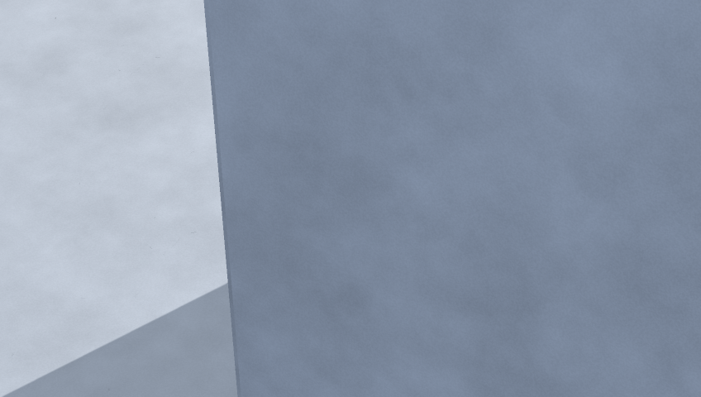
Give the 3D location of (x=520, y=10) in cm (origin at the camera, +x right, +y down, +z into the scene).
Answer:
(5.8, -6.4, 76.5)

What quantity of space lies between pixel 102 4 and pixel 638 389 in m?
0.563

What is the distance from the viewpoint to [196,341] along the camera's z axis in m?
1.066

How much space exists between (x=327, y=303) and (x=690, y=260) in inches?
6.73

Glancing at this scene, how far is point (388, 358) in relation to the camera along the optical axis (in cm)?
89.9

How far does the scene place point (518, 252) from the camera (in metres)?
0.830

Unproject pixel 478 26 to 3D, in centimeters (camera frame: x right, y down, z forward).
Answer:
(4.5, -6.0, 77.9)

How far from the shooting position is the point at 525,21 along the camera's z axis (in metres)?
0.767

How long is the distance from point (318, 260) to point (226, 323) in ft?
0.647

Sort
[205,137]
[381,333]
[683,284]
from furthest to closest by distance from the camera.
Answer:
[205,137]
[381,333]
[683,284]

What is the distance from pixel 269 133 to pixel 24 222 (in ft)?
1.037

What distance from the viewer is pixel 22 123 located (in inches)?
47.76

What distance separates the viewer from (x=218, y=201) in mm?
1153

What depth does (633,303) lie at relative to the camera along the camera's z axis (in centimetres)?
81.5

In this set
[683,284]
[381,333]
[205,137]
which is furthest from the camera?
[205,137]

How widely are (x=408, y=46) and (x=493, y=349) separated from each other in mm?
135

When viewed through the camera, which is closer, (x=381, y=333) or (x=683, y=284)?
(x=683, y=284)

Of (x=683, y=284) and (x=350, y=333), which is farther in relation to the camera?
(x=350, y=333)

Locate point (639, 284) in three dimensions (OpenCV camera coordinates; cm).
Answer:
(10.5, 3.1, 80.8)

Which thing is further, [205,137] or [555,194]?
[205,137]

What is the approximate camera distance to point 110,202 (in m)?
1.155

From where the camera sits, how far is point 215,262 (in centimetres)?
111.3

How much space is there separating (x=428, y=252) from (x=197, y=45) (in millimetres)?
443
